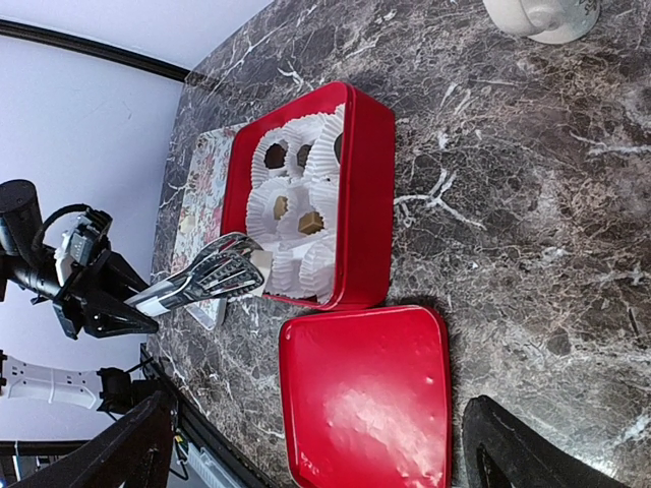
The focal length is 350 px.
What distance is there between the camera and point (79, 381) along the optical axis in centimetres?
49.0

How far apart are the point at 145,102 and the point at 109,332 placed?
676mm

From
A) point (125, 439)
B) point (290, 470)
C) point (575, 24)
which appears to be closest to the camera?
point (125, 439)

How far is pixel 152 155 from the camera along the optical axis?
2.574ft

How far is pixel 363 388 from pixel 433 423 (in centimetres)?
7.1

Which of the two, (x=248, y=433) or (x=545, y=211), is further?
(x=248, y=433)

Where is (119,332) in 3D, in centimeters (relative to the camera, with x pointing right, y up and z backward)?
(-20.3, -9.1, -31.4)

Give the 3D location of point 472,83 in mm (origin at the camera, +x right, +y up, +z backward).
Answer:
(121, 125, -232)

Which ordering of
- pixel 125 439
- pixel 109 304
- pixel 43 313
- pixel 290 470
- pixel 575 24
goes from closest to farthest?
pixel 125 439
pixel 575 24
pixel 109 304
pixel 290 470
pixel 43 313

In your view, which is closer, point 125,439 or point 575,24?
point 125,439

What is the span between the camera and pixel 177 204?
0.677 meters

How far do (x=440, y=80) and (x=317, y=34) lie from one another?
0.697 ft

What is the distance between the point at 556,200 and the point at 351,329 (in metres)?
0.193

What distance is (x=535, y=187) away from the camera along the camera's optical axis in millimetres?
194

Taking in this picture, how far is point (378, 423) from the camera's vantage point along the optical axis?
0.848ft

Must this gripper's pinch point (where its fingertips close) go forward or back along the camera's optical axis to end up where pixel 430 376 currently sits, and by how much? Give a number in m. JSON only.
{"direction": "forward", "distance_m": 0.138}

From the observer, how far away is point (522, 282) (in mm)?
195

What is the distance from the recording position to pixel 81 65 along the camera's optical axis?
64.9 centimetres

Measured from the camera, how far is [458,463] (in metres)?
0.202

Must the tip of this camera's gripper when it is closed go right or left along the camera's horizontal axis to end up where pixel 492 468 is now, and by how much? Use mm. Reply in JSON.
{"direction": "right", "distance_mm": 50}

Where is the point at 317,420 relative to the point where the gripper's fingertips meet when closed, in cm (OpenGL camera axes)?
(0.1, -11.8, -21.6)

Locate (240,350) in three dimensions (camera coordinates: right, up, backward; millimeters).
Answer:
(-97, -136, -429)

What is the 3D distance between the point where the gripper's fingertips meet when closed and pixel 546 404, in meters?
0.168

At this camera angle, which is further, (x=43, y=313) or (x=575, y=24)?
(x=43, y=313)

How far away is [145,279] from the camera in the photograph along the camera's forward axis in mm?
790

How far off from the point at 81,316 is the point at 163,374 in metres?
0.422

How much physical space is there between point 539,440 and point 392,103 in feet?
0.943
